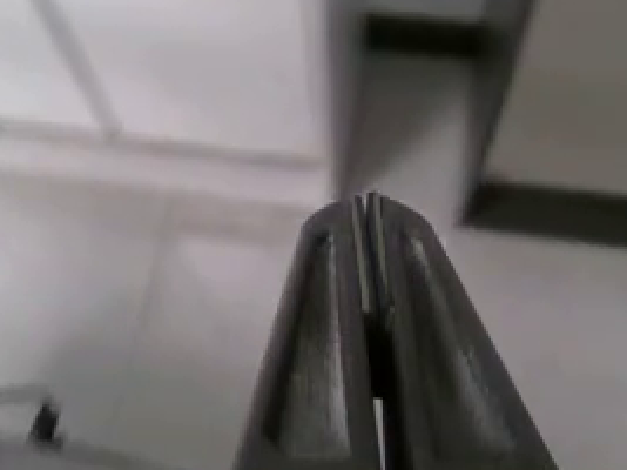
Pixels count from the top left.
[request] please estimate depth for the point at (27, 381)
Answer in mm. No need to be exact.
[reply] ~1071 mm
[request] Tell me the distance between the point at (165, 229) and the point at (198, 165). Answer in mm. No need to be exact.
[reply] ~108 mm
[request] What's the 3D distance the point at (611, 66) to the point at (243, 330)? Answer in mm. No need to be exact.
[reply] ~578 mm
[request] How far would I have to move to get from the point at (560, 217) to the point at (27, 381) in a straight line? Answer in mm. No need to be exact.
[reply] ~789 mm
[request] Which of the point at (198, 165) or the point at (611, 66) is the shorter distance from the camera?
[reply] The point at (611, 66)
[request] what is distance of the point at (226, 247) to the camera
Answer in mm. No need to be exact.
[reply] ~1118 mm
[request] What's the distance to the point at (165, 229) from the camera position? Answer in mm. No need to be exact.
[reply] ~1127 mm
